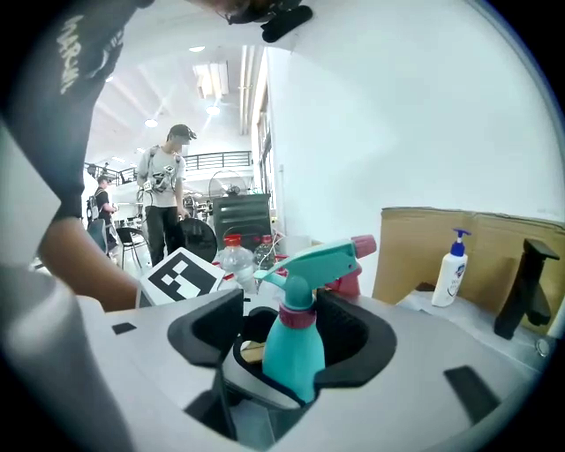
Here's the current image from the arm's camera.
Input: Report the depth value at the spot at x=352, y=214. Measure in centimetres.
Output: 59.0
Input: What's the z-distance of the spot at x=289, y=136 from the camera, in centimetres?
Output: 125.7
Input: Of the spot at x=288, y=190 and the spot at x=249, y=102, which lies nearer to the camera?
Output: spot at x=288, y=190
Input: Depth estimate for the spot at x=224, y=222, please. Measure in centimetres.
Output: 106.6
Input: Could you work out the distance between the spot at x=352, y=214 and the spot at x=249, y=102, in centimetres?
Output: 538.0
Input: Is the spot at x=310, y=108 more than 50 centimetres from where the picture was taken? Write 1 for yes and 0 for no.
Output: 1
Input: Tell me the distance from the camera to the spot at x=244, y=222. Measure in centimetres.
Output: 110.6
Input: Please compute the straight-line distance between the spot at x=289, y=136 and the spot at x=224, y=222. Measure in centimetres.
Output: 107.1
